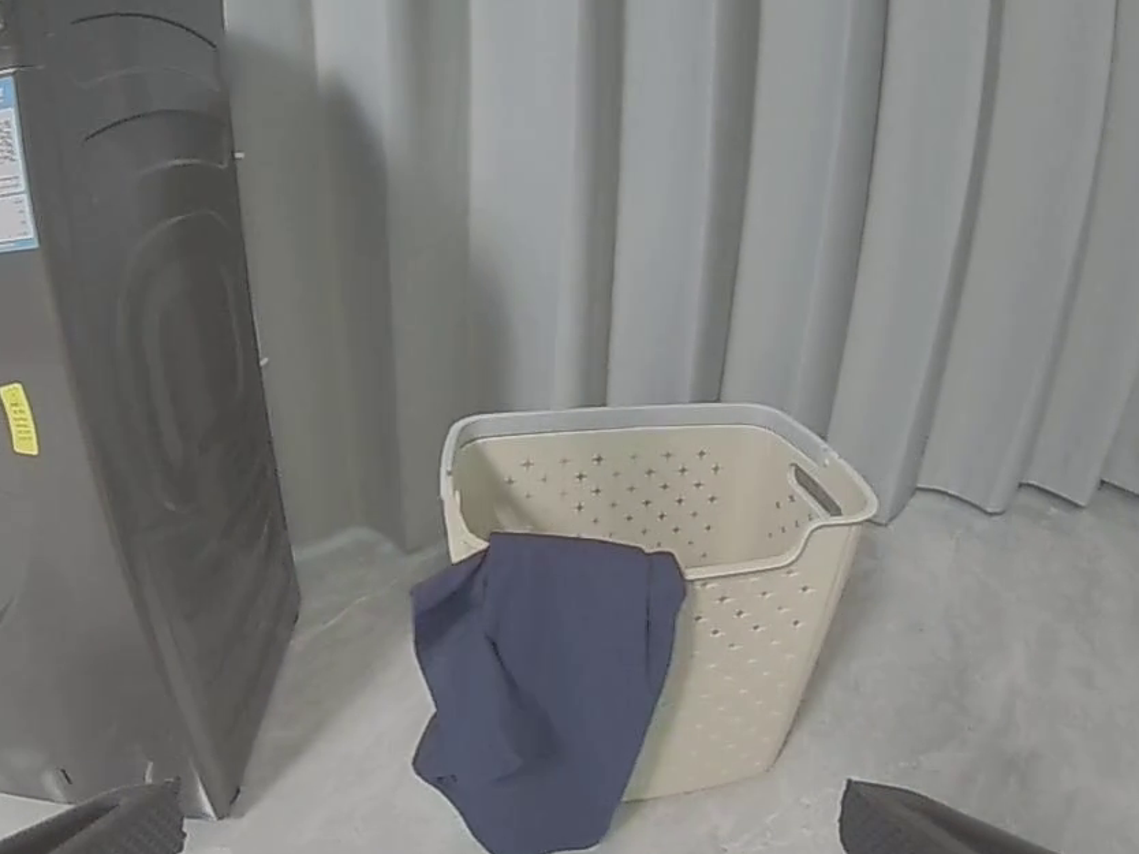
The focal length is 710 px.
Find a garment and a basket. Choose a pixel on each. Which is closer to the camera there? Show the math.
Garment: pixel (541, 642), depth: about 52.8 cm
Basket: pixel (732, 489), depth: about 80.1 cm
Comparison: 52.8 < 80.1
Closer: garment
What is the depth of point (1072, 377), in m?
1.072
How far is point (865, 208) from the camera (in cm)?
94.7
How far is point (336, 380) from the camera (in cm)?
105.8
